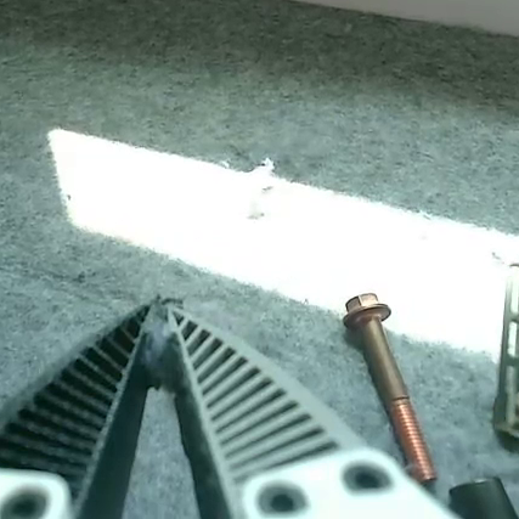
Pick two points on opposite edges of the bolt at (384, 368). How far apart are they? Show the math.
Real span ≈ 7.3 cm
Opposite edges: (360, 294), (422, 482)
Span in pixels = √((422 − 360)² + (482 − 294)²) = 198 px
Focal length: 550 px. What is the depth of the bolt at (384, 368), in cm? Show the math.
Depth = focal length × real span / span in pixels = 550 × 7.3 / 198 = 20.3 cm
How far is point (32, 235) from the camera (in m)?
0.275
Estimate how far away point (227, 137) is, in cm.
32.3
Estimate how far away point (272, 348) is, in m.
0.234
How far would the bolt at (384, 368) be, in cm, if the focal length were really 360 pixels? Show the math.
Depth = focal length × real span / span in pixels = 360 × 7.3 / 198 = 13.3 cm
